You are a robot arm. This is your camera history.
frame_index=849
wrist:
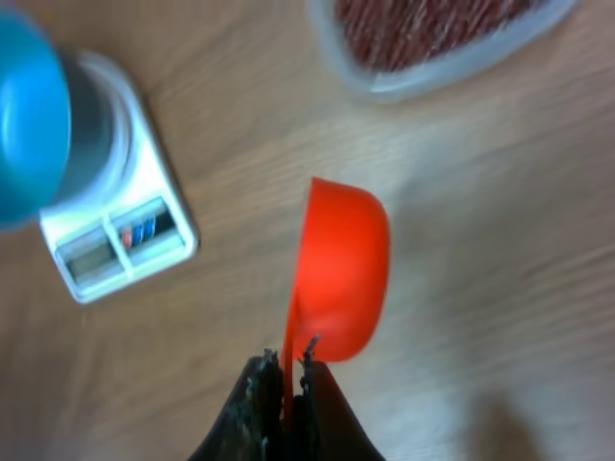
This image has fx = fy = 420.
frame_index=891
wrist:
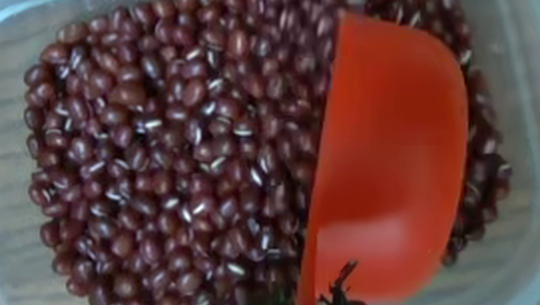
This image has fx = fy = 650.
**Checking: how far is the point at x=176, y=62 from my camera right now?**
18.2 cm

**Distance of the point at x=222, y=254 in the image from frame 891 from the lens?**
18.8 cm

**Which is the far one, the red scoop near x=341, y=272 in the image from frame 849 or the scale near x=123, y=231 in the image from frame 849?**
the scale

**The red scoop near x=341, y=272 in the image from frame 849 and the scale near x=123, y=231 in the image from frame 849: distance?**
32.5 cm

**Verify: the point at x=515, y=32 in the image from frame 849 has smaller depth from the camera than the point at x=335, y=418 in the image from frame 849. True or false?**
false

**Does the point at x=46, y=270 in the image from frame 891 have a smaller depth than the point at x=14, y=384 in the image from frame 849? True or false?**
true

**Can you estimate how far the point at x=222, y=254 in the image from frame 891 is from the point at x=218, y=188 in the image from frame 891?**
1.9 cm

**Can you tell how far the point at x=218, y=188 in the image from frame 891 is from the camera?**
18.5 cm

